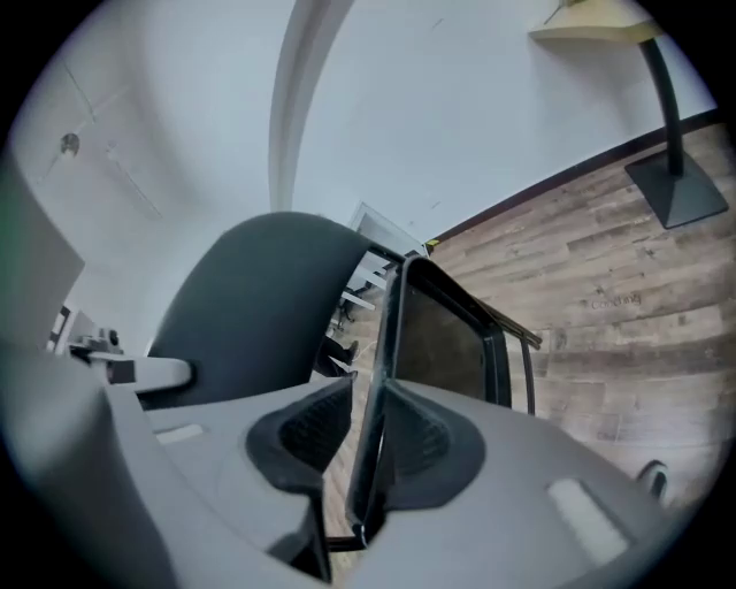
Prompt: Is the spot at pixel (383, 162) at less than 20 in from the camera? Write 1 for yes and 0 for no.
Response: 0

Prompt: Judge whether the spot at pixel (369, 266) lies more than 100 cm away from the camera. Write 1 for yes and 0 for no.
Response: 1

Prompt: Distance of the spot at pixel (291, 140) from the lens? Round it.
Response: The depth is 92 cm.

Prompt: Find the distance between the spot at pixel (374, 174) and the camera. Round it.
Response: It's 105 cm away.

